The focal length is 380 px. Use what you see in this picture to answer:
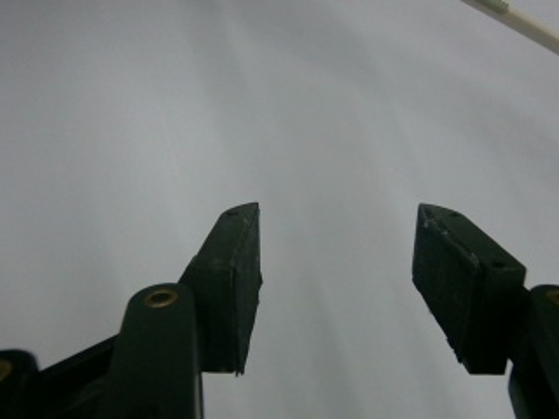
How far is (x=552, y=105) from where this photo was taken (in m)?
0.300

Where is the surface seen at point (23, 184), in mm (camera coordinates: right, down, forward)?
(-138, -14, 214)

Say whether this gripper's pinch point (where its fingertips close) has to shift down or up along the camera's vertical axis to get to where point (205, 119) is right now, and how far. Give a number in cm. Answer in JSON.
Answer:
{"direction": "up", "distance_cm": 6.3}

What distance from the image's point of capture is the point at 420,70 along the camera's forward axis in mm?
284

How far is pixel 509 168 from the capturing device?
275 mm

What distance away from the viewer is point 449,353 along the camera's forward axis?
0.758 feet

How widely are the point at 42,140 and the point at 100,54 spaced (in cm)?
6.4

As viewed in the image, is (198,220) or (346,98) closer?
(198,220)

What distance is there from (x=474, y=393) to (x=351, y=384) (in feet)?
0.267

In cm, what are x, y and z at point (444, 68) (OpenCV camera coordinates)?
(13.0, -11.0, 28.8)

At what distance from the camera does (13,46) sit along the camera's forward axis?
23.2cm

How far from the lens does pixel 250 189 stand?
23.6cm

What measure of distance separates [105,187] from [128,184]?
0.040 feet

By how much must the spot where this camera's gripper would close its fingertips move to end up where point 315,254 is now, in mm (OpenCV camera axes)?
(6, 21, 121)

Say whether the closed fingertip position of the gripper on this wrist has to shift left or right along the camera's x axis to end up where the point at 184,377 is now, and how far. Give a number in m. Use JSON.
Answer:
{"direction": "left", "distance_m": 0.029}

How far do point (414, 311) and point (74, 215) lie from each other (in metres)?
0.207

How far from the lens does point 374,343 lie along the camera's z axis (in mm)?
225

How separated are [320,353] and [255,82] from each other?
0.579ft

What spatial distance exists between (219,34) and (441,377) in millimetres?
265

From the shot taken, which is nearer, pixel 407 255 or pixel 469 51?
pixel 407 255

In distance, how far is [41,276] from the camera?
0.668 feet

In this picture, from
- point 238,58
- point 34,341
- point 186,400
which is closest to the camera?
point 186,400

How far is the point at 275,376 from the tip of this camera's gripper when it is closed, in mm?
132

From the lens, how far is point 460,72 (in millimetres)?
291

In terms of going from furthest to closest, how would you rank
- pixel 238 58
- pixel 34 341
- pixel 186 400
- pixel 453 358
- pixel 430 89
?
pixel 430 89
pixel 238 58
pixel 453 358
pixel 34 341
pixel 186 400

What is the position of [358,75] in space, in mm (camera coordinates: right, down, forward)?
(58, -97, 272)

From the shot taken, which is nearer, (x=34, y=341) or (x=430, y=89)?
(x=34, y=341)
